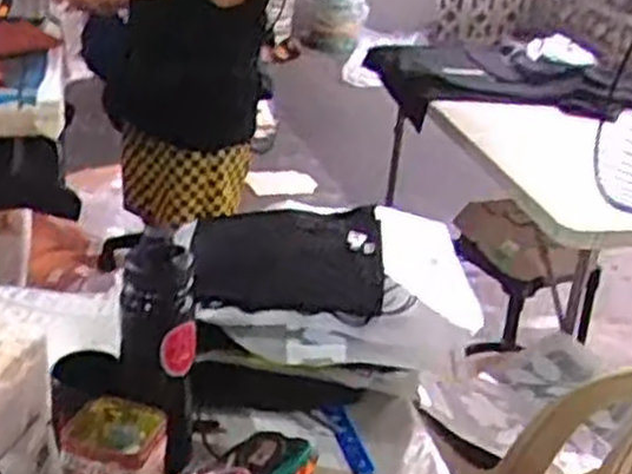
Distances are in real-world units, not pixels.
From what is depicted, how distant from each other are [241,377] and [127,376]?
13.3 centimetres

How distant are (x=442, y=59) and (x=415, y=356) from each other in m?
1.65

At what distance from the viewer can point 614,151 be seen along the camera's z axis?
825 millimetres

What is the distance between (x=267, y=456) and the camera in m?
0.97

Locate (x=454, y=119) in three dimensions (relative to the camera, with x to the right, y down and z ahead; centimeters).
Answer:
(35.8, -30.3, 238.6)

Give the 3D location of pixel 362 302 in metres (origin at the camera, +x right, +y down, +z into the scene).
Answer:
(0.055, 0.078, 1.087)

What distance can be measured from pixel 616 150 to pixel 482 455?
31.66 inches

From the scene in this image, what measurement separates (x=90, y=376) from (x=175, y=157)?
954 mm

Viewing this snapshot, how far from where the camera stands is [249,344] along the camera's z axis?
1.07m

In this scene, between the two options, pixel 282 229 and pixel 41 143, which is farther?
pixel 41 143

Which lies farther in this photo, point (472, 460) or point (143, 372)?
point (472, 460)

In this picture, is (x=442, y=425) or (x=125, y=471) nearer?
(x=125, y=471)

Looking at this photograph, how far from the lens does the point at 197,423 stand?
108.1 cm

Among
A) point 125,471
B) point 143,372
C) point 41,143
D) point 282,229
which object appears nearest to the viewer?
point 125,471

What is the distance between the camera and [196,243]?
1.14 metres

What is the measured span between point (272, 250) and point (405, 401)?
24.8 centimetres

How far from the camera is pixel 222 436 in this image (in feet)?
3.44

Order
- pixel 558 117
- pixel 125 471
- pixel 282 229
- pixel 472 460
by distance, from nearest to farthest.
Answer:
pixel 125 471, pixel 282 229, pixel 472 460, pixel 558 117

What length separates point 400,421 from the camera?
3.652 feet

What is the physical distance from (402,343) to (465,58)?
64.47 inches

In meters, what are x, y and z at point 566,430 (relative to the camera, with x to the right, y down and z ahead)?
(0.382, 0.296, 1.402)

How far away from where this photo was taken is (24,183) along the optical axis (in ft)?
4.64

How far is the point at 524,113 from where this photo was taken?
2.45 metres
